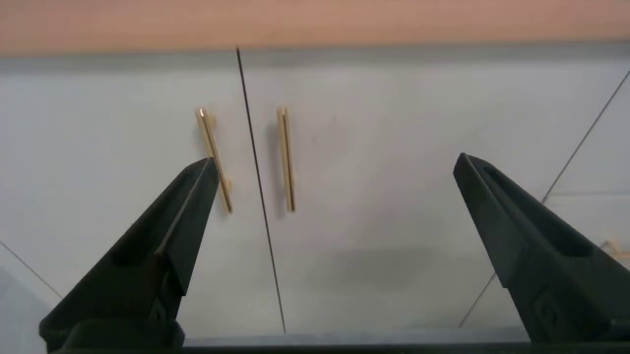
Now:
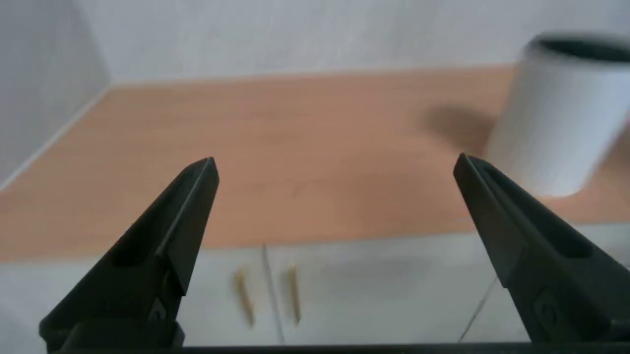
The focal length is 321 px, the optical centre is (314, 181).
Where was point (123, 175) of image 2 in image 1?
out of view
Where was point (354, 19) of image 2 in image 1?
out of view
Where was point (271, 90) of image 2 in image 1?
out of view
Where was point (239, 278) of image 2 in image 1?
[205, 119]
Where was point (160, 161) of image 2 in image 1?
out of view
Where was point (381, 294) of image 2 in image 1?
[409, 179]
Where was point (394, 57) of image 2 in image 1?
out of view
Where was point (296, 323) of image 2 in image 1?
[290, 226]
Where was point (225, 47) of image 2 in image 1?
out of view
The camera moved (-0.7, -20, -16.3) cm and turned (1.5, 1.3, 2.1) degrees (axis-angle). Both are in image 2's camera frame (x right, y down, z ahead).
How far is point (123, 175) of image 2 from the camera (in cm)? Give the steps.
Same point in image 1: out of view, so can't triangulate
Estimated depth ≈ 54.5 cm
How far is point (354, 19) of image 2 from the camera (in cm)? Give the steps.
Same point in image 1: out of view, so can't triangulate
Estimated depth ≈ 82.6 cm
